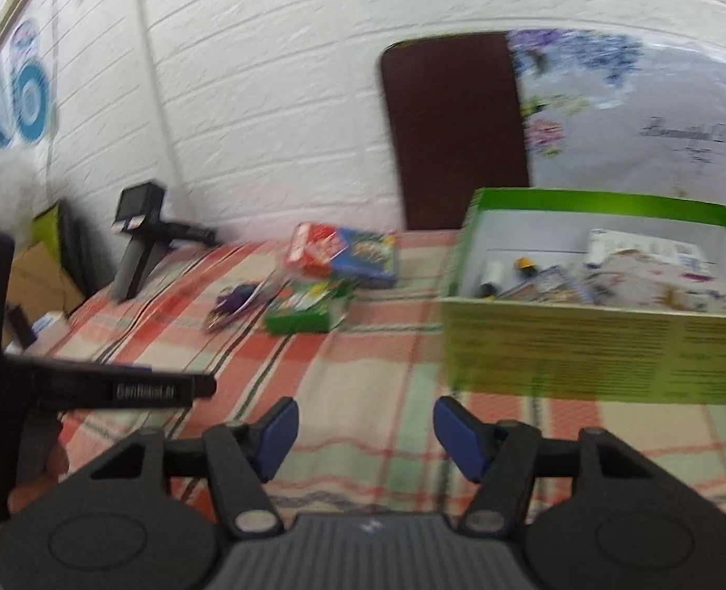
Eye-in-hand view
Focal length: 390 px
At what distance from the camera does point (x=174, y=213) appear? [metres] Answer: around 0.619 metres
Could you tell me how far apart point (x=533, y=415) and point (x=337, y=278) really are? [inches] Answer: around 8.4 inches
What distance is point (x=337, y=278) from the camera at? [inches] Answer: around 13.9 inches
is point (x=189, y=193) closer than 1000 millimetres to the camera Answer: yes
